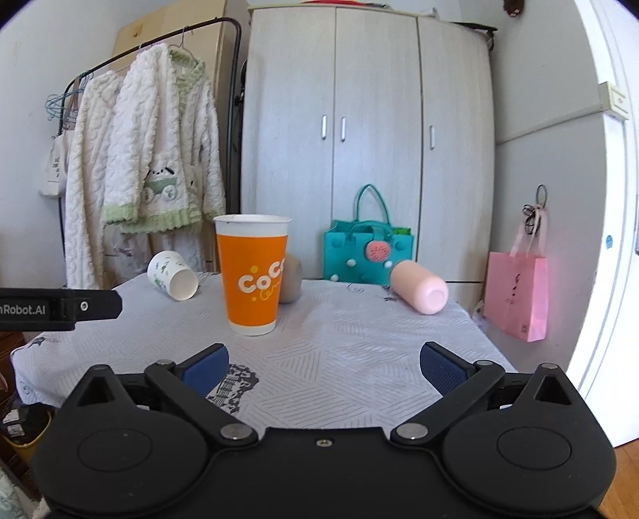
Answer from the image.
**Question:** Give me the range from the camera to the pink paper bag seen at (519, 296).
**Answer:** 82.0 cm

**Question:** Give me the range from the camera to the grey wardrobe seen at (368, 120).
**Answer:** 103.7 cm

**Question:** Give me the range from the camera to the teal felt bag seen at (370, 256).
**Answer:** 95.7 cm

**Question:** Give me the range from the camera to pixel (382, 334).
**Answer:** 36.6 cm

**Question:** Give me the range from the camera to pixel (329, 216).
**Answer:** 113.9 cm

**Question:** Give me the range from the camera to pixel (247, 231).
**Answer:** 30.3 cm

